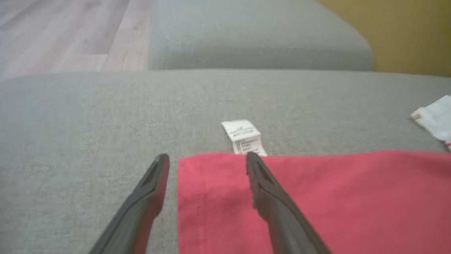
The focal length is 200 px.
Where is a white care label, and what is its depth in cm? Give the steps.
Location: (244, 134)
Endpoints: (232, 144), (259, 132)
Apparent span = √((259 − 232)² + (144 − 132)²) = 30 px
Physical span ≈ 2.6 cm
Depth = focal length × physical span ÷ apparent span = 200 × 2.6 ÷ 30 = 17.3 cm
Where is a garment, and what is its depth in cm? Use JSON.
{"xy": [377, 199], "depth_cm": 14.0}
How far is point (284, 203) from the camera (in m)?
0.073
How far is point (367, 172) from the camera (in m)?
0.154
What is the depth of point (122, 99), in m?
0.208
